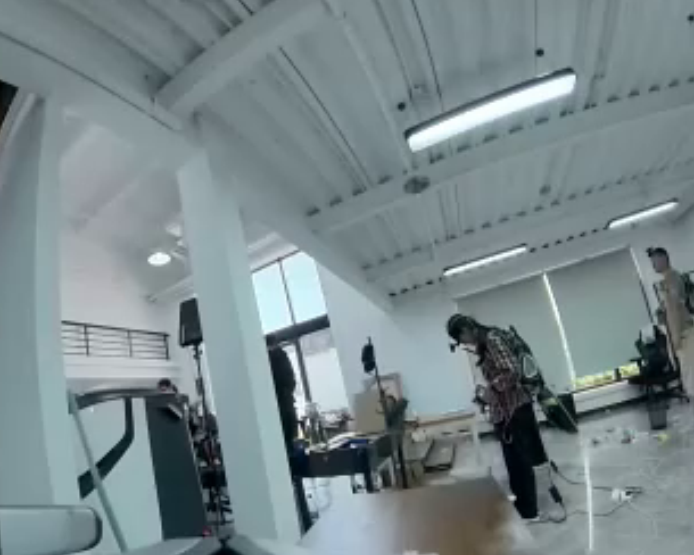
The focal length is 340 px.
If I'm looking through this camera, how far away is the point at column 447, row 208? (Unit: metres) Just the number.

4.025

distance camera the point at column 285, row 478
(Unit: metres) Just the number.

1.379

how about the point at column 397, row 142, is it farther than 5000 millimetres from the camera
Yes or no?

No.

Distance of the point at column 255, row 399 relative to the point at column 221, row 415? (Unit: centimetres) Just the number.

20.4

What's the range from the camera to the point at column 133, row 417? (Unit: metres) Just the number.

1.222

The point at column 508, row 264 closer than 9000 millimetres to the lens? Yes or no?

Yes.

